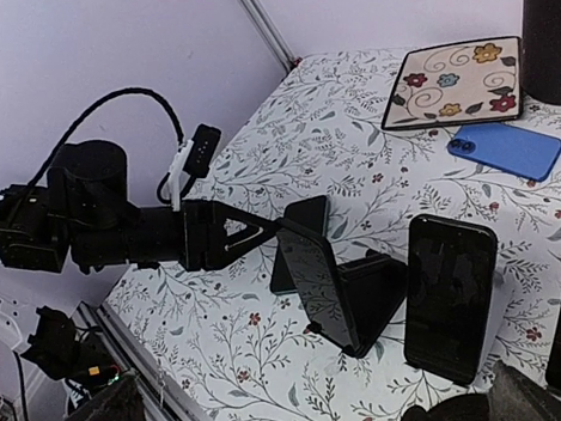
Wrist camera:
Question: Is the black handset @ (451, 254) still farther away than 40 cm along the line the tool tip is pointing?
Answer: no

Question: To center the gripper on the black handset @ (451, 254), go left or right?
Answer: right

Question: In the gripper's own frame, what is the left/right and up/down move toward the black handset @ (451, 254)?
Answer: right 10.2 cm and down 7.5 cm

